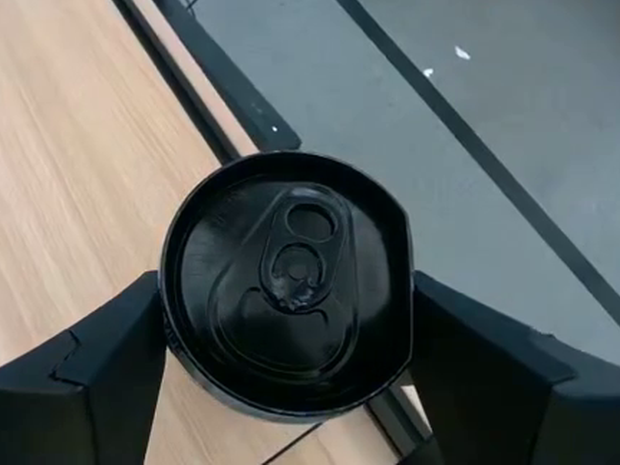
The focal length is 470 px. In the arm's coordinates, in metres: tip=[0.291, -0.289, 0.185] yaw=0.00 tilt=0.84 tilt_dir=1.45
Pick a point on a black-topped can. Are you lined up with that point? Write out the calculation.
Black-topped can: pixel (289, 283)
Going straight down, the gripper lands at: (289, 287)
Offset right in the image ≈ -0.005 m
Offset up in the image ≈ -0.006 m
Image right, in the arm's axes = (cos(yaw), sin(yaw)) = (cos(0.00), sin(0.00)) = (1.000, 0.000)
Image up, in the arm's axes = (-sin(yaw), cos(yaw)) = (0.000, 1.000)
Move = offset right × image right + offset up × image up = -0.005 × (1.000, 0.000) + (-0.006) × (0.000, 1.000) = (-0.005, -0.006) m
Goal = tip + move = (0.291, -0.289) + (-0.005, -0.006) = (0.286, -0.295) m
Length of the move = √((-0.005)² + (-0.006)²) = 0.008 m
Lined up (within 0.02 m)? 0.008 < 0.02, so yes
